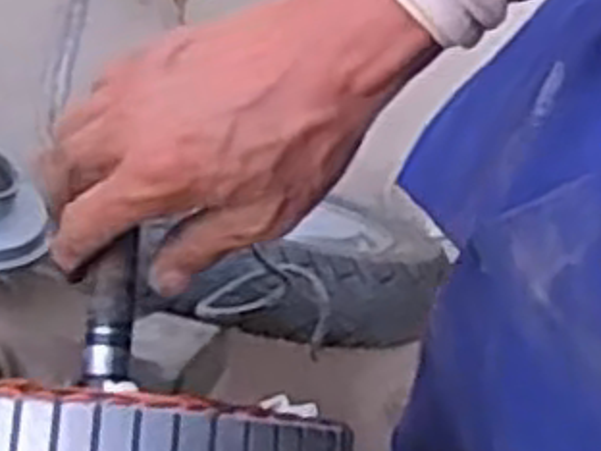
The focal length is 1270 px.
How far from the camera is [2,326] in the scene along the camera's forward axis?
70.7 centimetres

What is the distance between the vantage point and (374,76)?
46.5cm

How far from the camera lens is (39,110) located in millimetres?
1513

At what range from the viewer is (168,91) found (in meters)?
0.480

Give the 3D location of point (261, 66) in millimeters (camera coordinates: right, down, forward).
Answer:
(-15, -60, 474)

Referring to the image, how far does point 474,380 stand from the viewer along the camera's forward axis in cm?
53.2

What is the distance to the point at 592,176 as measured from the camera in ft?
1.335

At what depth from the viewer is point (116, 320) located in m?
0.523

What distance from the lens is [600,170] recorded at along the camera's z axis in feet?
1.338

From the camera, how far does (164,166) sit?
1.545ft

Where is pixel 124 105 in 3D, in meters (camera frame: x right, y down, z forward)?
(-0.069, -0.047, 0.487)

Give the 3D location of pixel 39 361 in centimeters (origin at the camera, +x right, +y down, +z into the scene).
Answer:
(-14.8, 7.7, 71.2)
